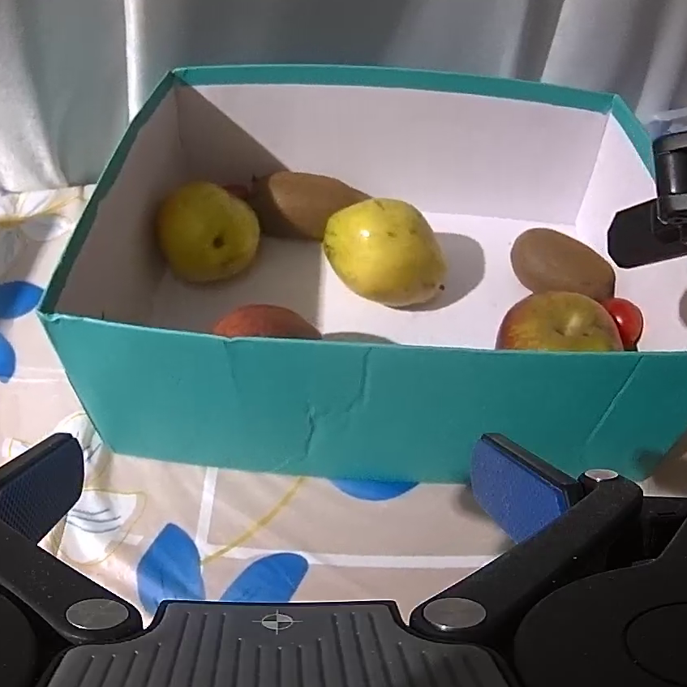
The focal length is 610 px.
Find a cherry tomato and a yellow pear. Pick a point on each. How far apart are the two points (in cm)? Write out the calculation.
Cherry tomato: pixel (622, 310), depth ~ 29.2 cm
Yellow pear: pixel (379, 244), depth ~ 32.0 cm
Gap across the image ~ 13.8 cm
Depth gap = 32.0 - 29.2 = 2.8 cm
Straight-line distance = sqrt(gap across the image**2 + depth gap**2) = sqrt(13.8**2 + 2.8**2) = 14.1 cm
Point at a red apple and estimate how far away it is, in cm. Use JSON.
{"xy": [559, 321], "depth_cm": 27.2}
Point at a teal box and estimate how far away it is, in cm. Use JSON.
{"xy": [397, 398], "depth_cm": 22.4}
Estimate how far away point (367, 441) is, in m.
0.252
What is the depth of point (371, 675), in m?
0.052
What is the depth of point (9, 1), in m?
0.329
